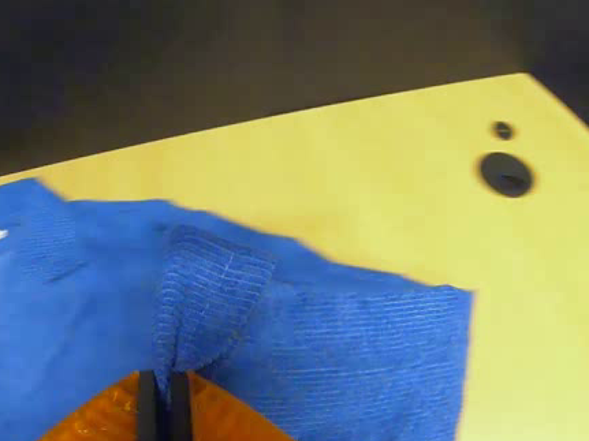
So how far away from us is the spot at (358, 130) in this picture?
About 40.1 centimeters from the camera.
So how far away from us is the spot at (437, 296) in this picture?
About 25.8 centimeters from the camera.
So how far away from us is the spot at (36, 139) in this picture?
About 36.0 centimeters from the camera.
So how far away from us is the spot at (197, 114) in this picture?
About 39.6 centimeters from the camera.
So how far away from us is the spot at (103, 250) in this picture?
About 29.6 centimeters from the camera.
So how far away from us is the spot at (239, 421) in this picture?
About 11.2 centimeters from the camera.
